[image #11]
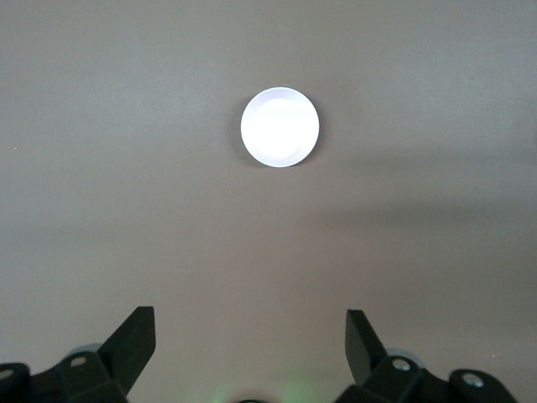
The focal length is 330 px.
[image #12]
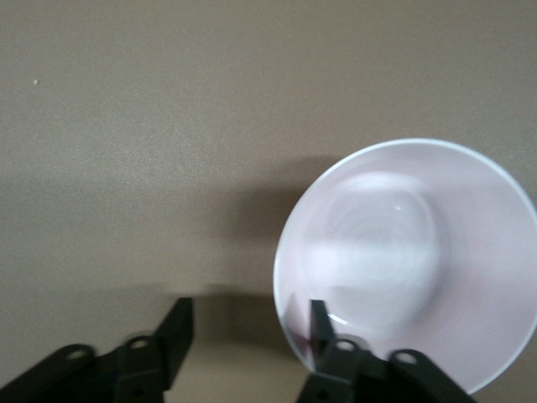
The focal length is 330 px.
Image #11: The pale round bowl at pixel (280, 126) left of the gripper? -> Nope
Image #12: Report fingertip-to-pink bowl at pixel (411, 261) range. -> 9.5 centimeters
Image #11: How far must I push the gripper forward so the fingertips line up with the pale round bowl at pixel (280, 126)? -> 38.5 centimeters
